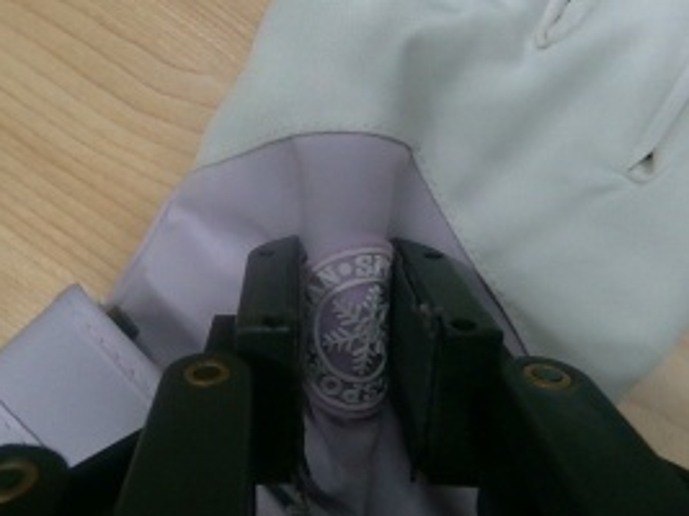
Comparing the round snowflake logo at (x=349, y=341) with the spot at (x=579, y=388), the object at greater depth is the round snowflake logo at (x=349, y=341).
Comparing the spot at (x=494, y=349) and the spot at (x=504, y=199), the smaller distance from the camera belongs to the spot at (x=494, y=349).
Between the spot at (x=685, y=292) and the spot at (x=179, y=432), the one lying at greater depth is the spot at (x=685, y=292).
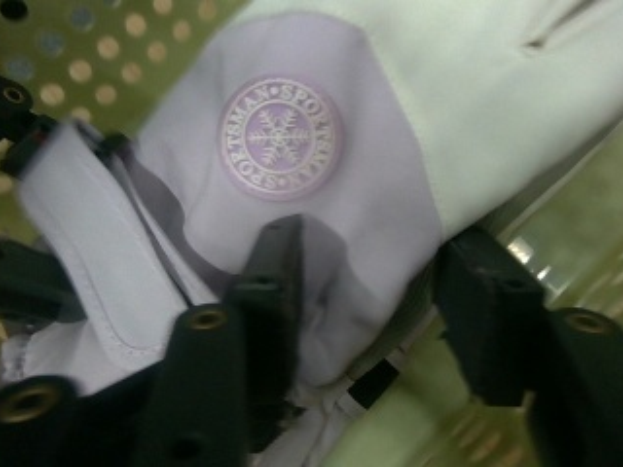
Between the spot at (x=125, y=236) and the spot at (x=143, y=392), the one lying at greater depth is the spot at (x=125, y=236).
